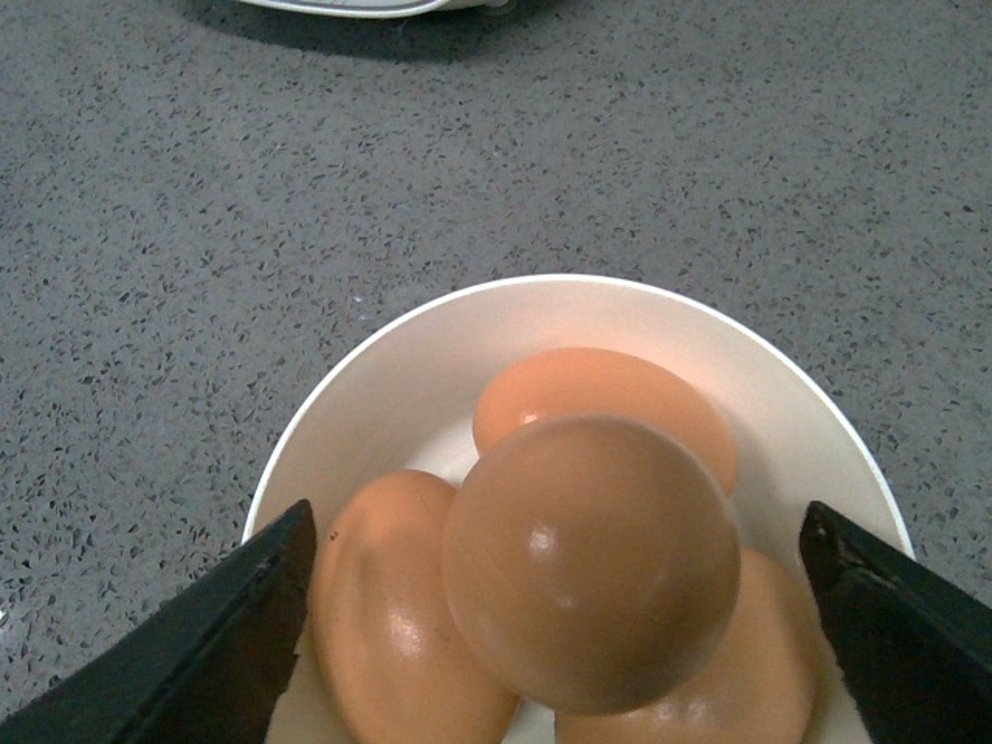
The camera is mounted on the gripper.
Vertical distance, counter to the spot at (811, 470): 3.8 cm.
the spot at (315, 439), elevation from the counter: 3.9 cm.
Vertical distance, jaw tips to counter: 5.5 cm.
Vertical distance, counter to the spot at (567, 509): 8.0 cm.
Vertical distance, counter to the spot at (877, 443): 0.0 cm.
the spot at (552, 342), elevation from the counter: 3.6 cm.
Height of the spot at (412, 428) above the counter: 2.6 cm.
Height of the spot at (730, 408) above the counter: 3.5 cm.
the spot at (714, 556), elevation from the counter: 7.6 cm.
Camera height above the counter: 15.5 cm.
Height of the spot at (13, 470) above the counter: 0.0 cm.
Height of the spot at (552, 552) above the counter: 7.8 cm.
